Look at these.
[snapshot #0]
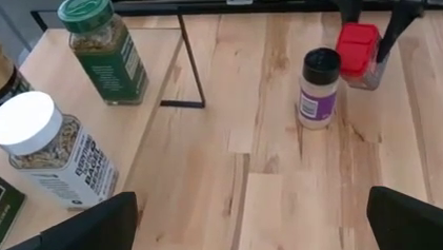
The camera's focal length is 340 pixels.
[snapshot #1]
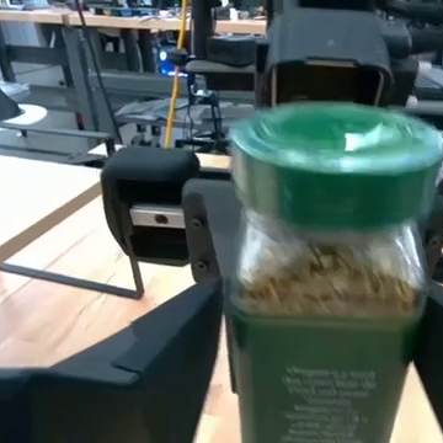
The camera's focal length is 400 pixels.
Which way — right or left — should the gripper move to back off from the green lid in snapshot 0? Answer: right
